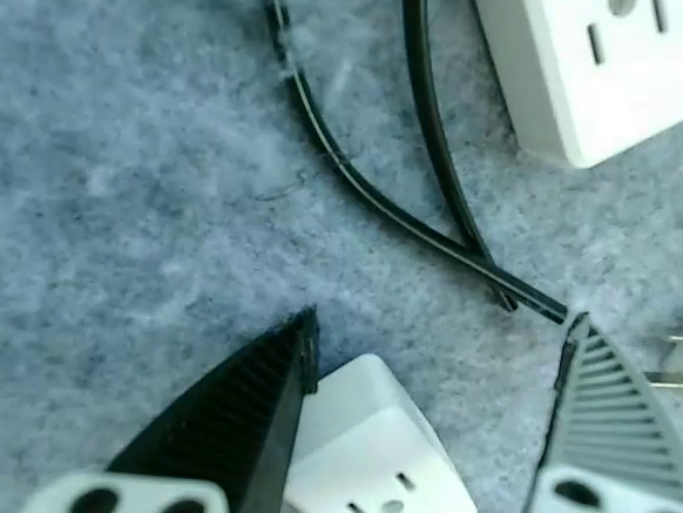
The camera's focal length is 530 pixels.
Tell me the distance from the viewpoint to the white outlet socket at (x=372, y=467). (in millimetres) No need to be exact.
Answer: 100mm
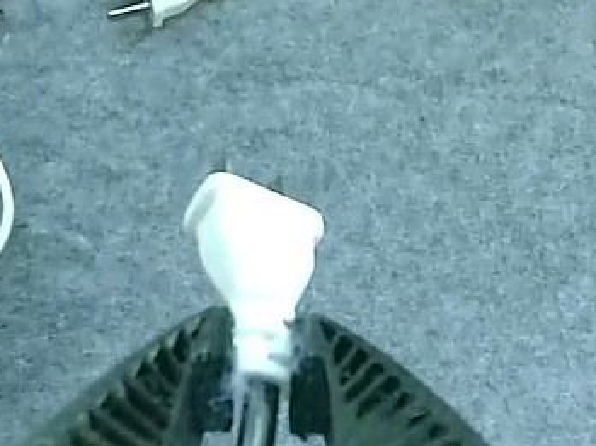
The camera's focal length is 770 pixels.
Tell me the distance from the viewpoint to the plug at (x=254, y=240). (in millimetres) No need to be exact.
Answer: 138mm
